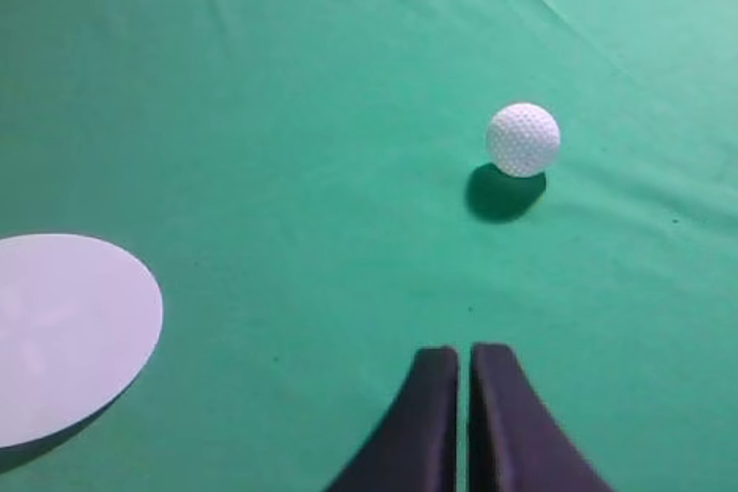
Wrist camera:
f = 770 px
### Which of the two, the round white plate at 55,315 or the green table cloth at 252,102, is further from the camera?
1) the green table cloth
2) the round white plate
1) the green table cloth

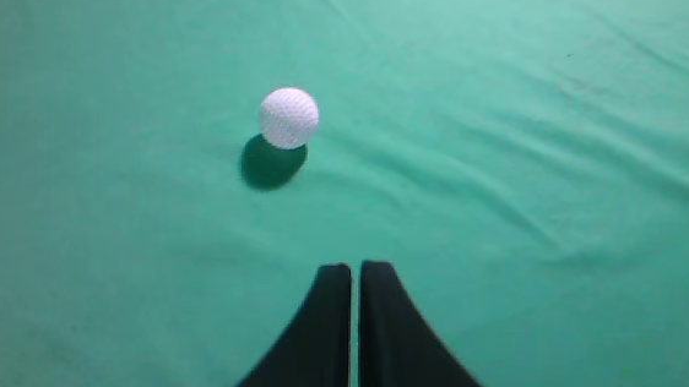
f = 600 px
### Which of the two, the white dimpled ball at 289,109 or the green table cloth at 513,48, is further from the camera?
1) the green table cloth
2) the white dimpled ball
1) the green table cloth

